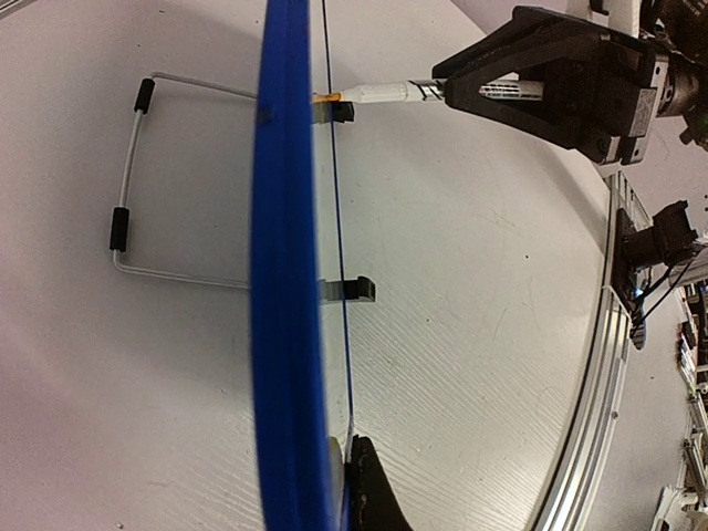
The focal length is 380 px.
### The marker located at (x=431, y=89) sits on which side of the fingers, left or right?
right

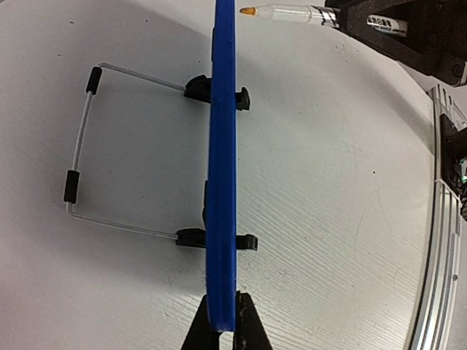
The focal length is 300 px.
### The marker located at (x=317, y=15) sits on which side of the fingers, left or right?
right

